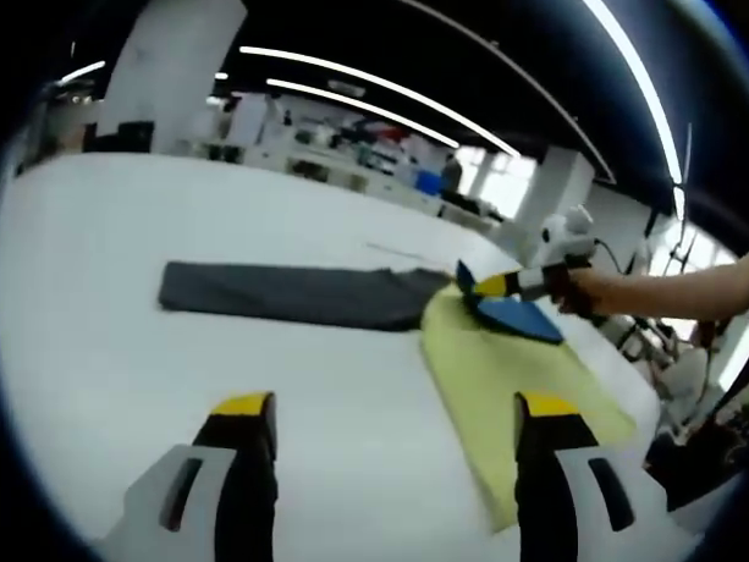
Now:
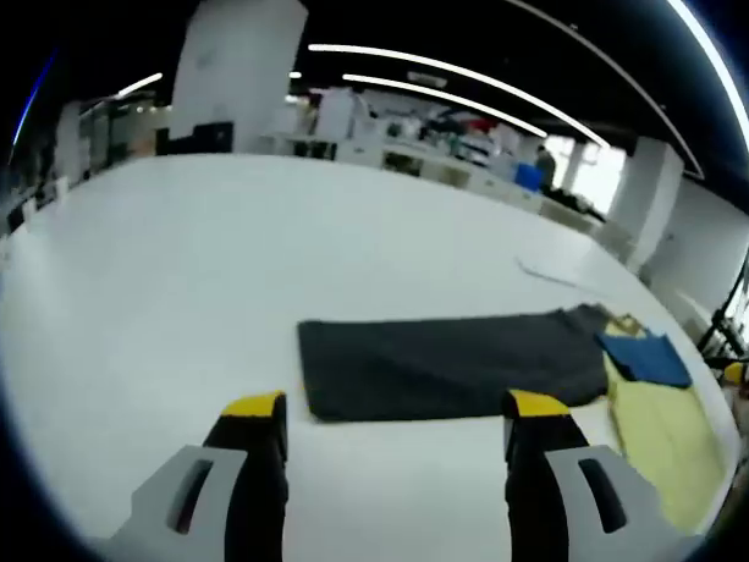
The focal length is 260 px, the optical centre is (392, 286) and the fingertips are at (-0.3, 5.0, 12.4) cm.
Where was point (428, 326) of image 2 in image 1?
[258, 270]
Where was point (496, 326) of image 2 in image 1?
[317, 275]
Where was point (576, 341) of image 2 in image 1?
[396, 292]
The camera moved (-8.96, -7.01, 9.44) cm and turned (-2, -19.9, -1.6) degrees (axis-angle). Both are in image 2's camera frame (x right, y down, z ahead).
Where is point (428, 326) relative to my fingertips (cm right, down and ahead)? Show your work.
Match in image 1: (258, 270)
Lens distortion: too large to triangulate
Estimated depth ≈ 23.1 cm
Right of the camera = (x − centre x) × depth / focal length = (428 − 392) × 23.1 / 260 = 3.2 cm
Down from the camera = (y − centre y) × depth / focal length = (326 − 286) × 23.1 / 260 = 3.6 cm
From the fingertips = (right, down, depth) − fingertips = (3.2, 3.6, 23.1) − (-0.3, 5.0, 12.4) = (3.5, -1.4, 10.7) cm
Would closing now pinch that exact spot? no
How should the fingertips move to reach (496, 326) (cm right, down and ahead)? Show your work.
Match in image 1: (317, 275)
Lens distortion: too large to triangulate
Estimated depth ≈ 25.2 cm
Right of the camera ≈ 10.7 cm
Down from the camera ≈ 4.2 cm
From the fingertips = (right, down, depth) − fingertips = (10.7, 4.2, 25.2) − (-0.3, 5.0, 12.4) = (11.0, -0.8, 12.8) cm
Would closing now pinch that exact spot? no
